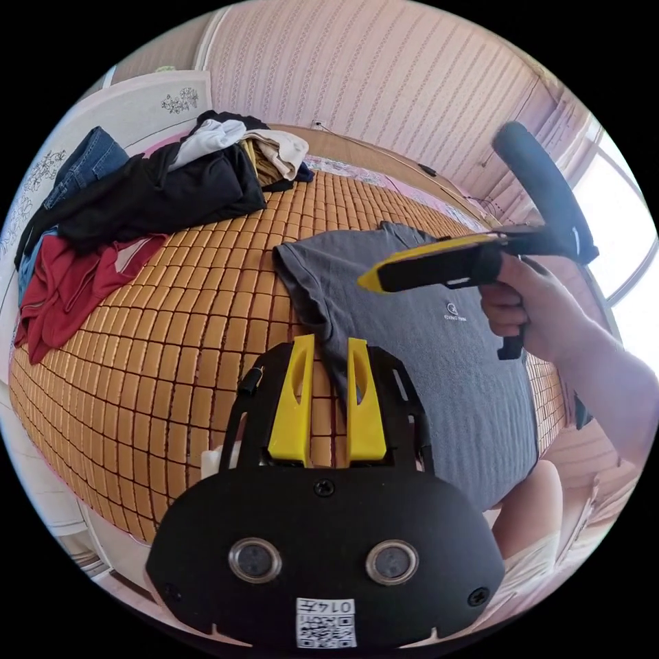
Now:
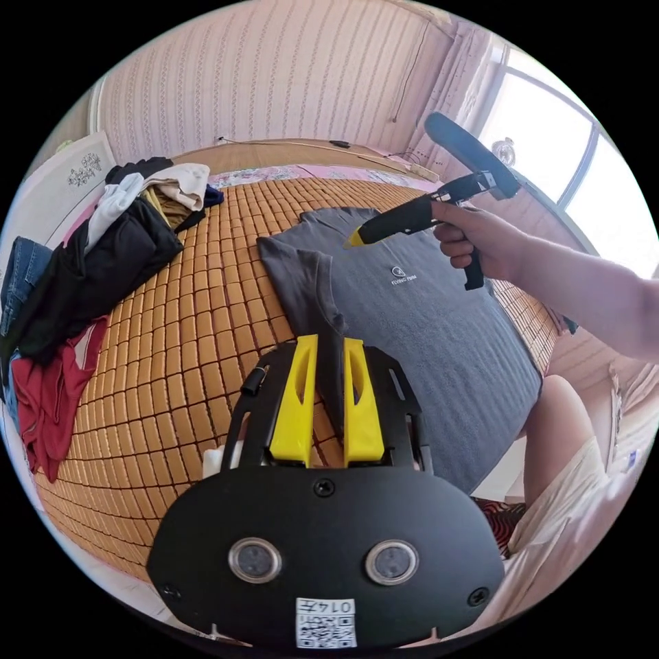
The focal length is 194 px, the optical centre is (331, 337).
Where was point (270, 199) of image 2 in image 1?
[355, 197]
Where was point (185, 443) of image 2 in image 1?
[202, 386]
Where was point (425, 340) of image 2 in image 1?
[458, 379]
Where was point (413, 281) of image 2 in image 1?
[462, 323]
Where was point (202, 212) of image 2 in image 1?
[291, 183]
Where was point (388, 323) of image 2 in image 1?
[432, 351]
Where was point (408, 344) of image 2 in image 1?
[442, 377]
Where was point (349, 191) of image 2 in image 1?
[427, 218]
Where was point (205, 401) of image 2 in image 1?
[241, 354]
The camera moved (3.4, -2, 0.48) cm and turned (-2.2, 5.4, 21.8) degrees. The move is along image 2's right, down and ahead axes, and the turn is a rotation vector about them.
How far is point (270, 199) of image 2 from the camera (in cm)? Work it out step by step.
In image 1: (355, 197)
Lens distortion: too large to triangulate
Depth ≈ 37.5 cm
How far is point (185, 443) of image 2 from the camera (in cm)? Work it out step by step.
In image 1: (202, 386)
Lens distortion: too large to triangulate
Depth ≈ 14.2 cm
